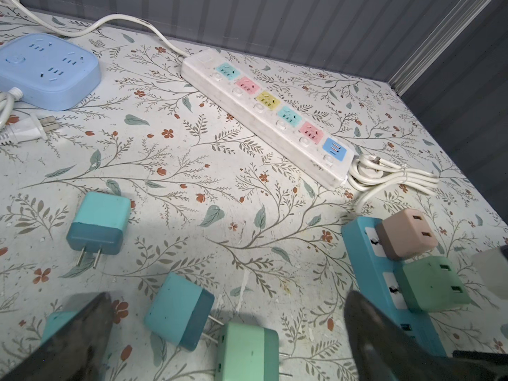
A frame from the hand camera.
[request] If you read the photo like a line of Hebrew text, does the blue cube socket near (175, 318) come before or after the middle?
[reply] after
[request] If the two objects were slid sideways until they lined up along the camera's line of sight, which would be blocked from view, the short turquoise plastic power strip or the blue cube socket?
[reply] the short turquoise plastic power strip
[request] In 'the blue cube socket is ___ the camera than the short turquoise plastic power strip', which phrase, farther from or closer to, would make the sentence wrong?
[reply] farther from
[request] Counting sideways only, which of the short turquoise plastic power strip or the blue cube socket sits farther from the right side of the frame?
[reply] the blue cube socket
